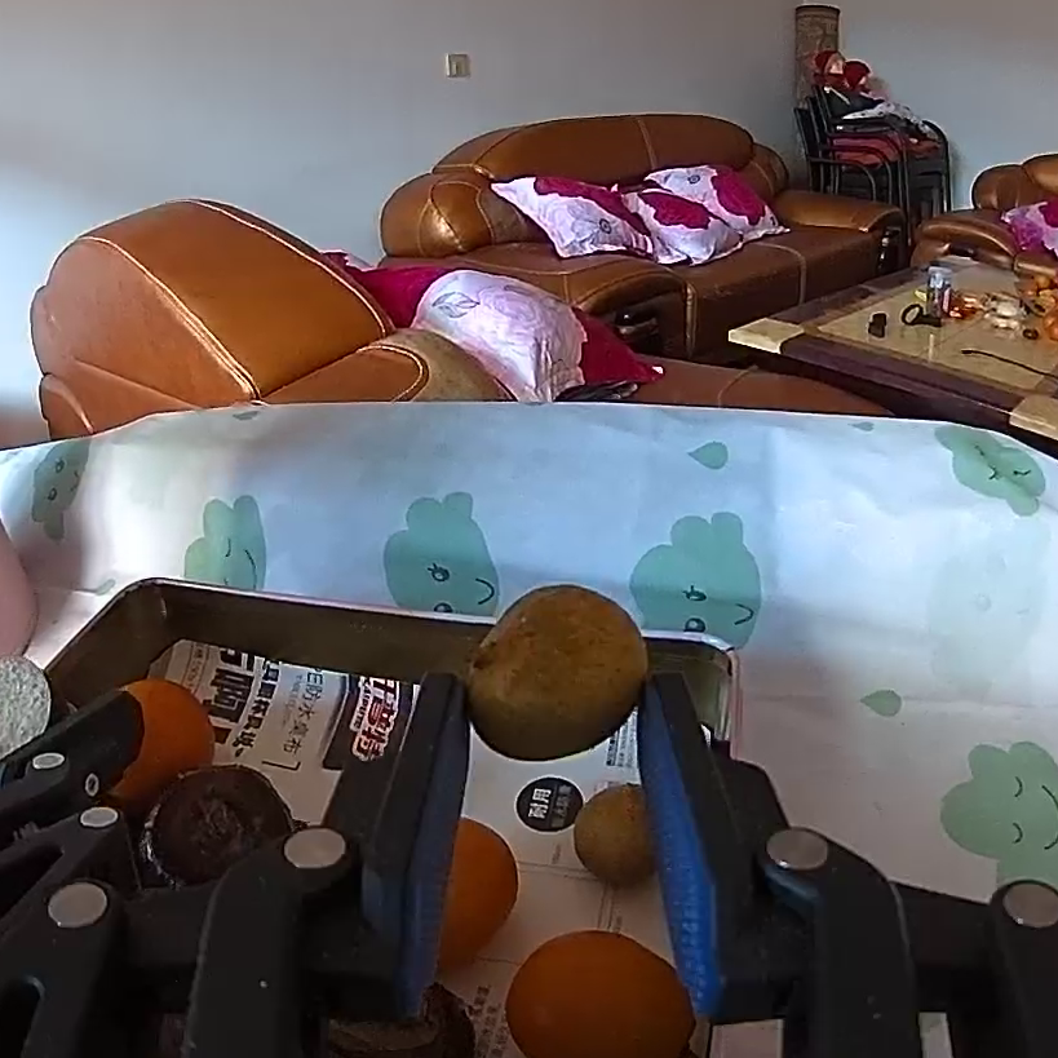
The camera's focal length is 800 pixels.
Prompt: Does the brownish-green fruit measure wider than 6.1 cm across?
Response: no

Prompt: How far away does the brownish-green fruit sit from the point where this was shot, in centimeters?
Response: The camera is 11.1 cm from the brownish-green fruit.

